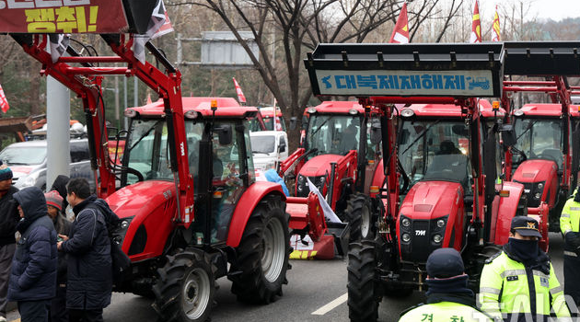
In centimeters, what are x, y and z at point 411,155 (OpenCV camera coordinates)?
(158, -8, 944)

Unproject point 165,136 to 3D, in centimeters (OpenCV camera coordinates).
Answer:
(-148, -29, 866)

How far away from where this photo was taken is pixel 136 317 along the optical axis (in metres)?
8.81

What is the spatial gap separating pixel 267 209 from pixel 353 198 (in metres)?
4.18

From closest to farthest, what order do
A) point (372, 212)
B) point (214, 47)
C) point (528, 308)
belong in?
1. point (528, 308)
2. point (372, 212)
3. point (214, 47)

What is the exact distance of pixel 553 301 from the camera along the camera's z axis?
5.42m

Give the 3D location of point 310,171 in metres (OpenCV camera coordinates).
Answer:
(0.39, 0.20, 13.81)

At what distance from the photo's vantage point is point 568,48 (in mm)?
12493

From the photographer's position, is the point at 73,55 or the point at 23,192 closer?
the point at 23,192

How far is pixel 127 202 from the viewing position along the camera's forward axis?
7935 millimetres

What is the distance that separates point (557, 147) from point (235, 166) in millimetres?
8115

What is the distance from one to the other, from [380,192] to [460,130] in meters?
1.47

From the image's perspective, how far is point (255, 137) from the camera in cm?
2249

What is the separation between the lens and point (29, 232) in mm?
6560

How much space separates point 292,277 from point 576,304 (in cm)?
413

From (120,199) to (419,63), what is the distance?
11.6ft

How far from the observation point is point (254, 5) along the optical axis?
20.6 meters

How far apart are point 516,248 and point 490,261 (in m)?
0.22

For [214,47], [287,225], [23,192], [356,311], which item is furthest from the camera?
[214,47]

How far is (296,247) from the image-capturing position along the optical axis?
41.3 feet

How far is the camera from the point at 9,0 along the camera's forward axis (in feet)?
22.7

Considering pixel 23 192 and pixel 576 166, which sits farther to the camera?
pixel 576 166

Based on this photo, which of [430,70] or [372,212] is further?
[372,212]
